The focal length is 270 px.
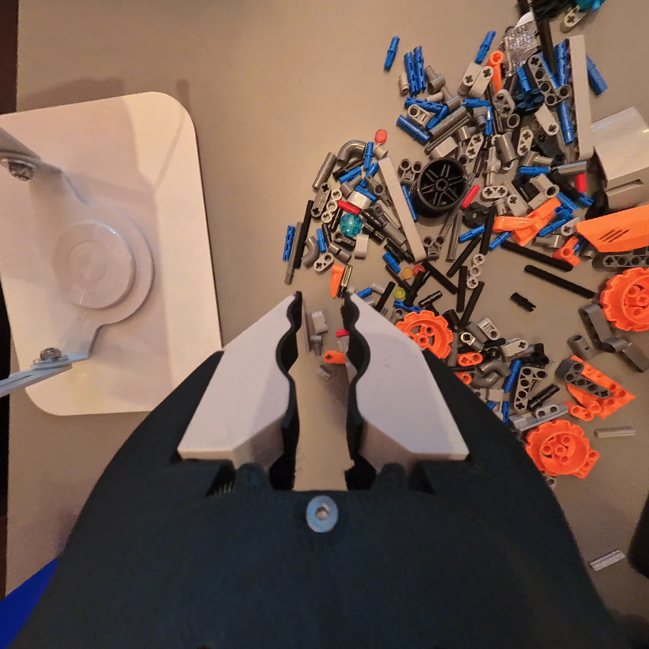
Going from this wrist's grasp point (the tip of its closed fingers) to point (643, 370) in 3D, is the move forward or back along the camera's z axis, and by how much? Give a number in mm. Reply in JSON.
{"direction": "forward", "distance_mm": 27}

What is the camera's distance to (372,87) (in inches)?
7.06

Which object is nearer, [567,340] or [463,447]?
[463,447]

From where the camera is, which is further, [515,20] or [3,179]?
[3,179]

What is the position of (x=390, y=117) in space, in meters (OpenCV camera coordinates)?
(0.044, -0.137, 0.181)

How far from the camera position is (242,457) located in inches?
2.49

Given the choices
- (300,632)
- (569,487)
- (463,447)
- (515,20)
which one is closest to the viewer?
(300,632)

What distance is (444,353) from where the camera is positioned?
0.182 m

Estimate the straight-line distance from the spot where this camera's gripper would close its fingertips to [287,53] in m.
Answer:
0.169

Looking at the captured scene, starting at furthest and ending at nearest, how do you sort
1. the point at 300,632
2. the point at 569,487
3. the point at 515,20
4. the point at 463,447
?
1. the point at 569,487
2. the point at 515,20
3. the point at 463,447
4. the point at 300,632

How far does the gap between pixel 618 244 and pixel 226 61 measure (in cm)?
27.9

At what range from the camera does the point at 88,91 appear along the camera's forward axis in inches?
7.64

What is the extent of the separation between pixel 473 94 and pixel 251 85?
145 millimetres

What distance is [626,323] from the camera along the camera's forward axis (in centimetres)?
17.3

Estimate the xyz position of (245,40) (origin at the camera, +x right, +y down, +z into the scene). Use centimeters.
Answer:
(-5.3, -19.0, 18.2)

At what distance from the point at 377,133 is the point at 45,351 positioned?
10.75 inches

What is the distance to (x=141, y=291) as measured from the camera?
199 millimetres

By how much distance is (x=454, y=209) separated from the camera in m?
0.181

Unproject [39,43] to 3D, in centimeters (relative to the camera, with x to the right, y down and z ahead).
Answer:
(-20.1, -19.9, 19.3)

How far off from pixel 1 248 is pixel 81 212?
0.074 meters

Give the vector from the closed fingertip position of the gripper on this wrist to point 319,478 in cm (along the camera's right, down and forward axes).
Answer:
(-0.4, 13.6, 6.2)

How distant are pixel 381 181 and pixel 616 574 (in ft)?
1.097

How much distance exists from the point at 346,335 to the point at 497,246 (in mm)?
118

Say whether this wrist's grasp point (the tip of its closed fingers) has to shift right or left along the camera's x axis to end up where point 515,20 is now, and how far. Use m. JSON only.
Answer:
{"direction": "right", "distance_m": 0.118}

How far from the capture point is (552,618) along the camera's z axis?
38 mm

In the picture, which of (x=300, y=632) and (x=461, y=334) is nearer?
(x=300, y=632)

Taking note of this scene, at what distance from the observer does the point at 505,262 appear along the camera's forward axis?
185 mm
